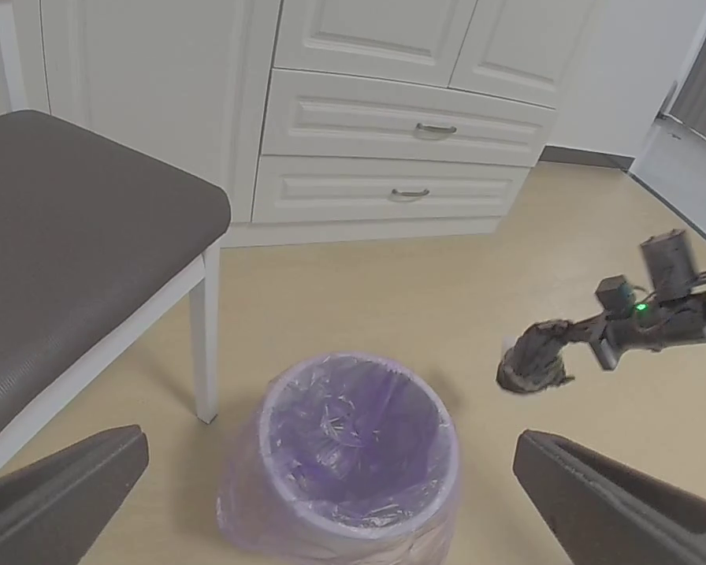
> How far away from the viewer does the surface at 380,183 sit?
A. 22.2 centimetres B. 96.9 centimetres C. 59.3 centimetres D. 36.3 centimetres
B
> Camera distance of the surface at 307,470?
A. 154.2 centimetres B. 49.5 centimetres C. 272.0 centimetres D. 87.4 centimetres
B
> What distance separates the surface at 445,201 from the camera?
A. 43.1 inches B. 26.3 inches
A
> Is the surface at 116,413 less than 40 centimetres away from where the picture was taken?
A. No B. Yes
A
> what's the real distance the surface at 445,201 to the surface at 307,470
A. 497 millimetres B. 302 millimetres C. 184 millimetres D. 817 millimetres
D
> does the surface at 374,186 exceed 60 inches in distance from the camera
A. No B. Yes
A
